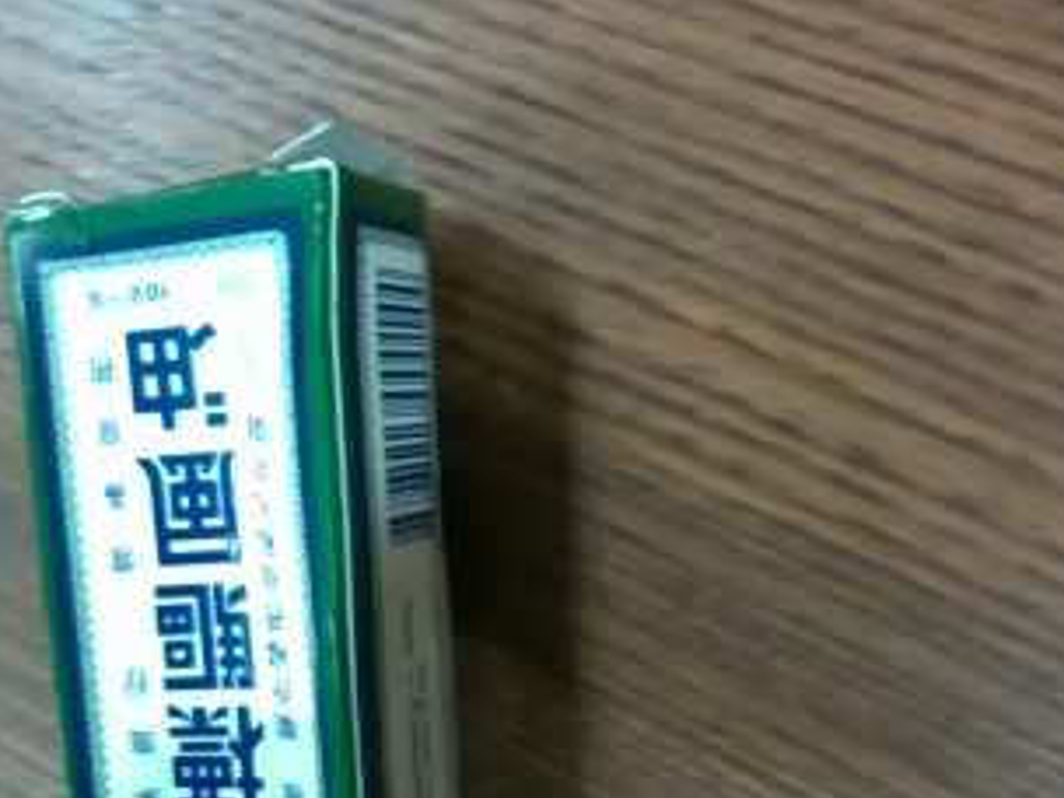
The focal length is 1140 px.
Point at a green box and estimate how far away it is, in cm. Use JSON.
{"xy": [218, 299], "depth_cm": 9.2}
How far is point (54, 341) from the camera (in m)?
0.096
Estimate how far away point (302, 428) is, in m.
0.091
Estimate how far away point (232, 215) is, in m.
0.091
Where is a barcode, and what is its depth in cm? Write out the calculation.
Position in the image: (404, 306)
Edge pixels: (399, 270), (410, 539)
Span in the image = sqrt((410 - 399)^2 + (539 - 270)^2) = 269 px
Real span ≈ 2.4 cm
Distance = focal length * real span / span in the image = 1140 * 2.4 / 269 = 10.2 cm
